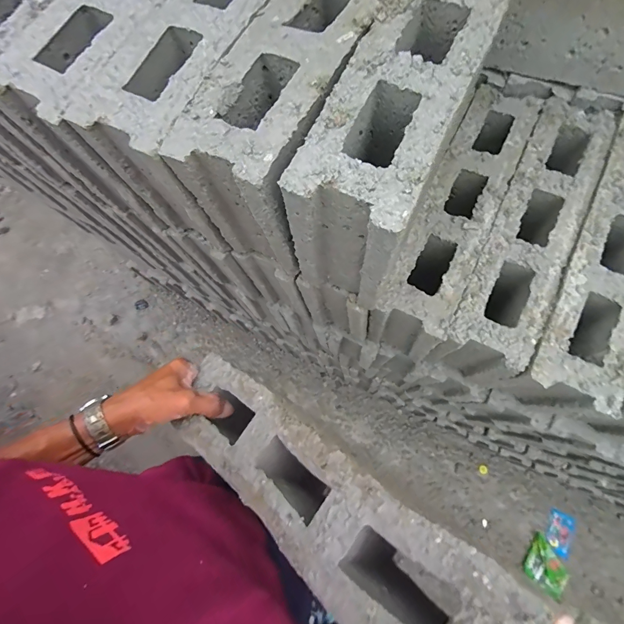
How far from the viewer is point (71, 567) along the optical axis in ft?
0.69

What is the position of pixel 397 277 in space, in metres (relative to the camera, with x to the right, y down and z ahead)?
(0.108, -0.043, 0.443)

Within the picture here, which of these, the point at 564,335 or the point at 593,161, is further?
the point at 593,161

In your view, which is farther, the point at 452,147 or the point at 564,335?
the point at 452,147

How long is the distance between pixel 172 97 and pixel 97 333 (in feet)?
5.06

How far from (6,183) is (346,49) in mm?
2309

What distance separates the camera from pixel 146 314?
63.05 inches

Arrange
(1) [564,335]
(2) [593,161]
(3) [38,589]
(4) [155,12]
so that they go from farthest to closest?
(2) [593,161]
(1) [564,335]
(4) [155,12]
(3) [38,589]

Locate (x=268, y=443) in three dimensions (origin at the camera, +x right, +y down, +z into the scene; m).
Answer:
(-0.044, 0.133, 0.369)

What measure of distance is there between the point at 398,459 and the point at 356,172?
1270 millimetres

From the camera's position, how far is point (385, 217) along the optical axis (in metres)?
0.25

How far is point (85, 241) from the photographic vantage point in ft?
5.70

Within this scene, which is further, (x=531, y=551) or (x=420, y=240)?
(x=531, y=551)

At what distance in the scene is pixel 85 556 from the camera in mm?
224

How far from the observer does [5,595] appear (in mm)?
181

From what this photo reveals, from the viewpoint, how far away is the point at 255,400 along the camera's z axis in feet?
1.31

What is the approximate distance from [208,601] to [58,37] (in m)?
0.51

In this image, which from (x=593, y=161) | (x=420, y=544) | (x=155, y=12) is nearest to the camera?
(x=420, y=544)

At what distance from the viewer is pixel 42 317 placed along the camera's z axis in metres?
1.64

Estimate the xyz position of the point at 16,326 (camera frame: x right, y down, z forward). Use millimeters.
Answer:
(-1315, 63, 1641)

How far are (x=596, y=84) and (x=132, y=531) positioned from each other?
0.75 m

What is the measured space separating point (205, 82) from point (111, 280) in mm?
1567

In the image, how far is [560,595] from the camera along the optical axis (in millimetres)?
1144
